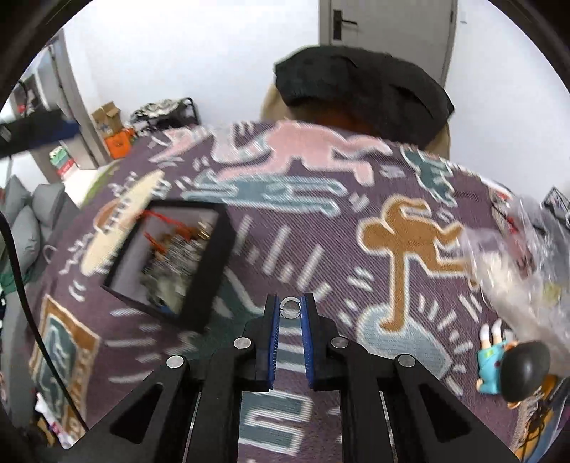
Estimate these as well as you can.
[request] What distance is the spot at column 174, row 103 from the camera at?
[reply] about 132.0 centimetres
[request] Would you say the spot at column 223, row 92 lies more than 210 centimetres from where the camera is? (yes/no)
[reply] no
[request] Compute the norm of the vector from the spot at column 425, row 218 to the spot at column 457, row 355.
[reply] about 18.2 centimetres
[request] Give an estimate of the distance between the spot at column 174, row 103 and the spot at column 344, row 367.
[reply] about 196.3 centimetres
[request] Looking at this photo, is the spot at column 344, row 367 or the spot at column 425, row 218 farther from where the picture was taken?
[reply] the spot at column 425, row 218
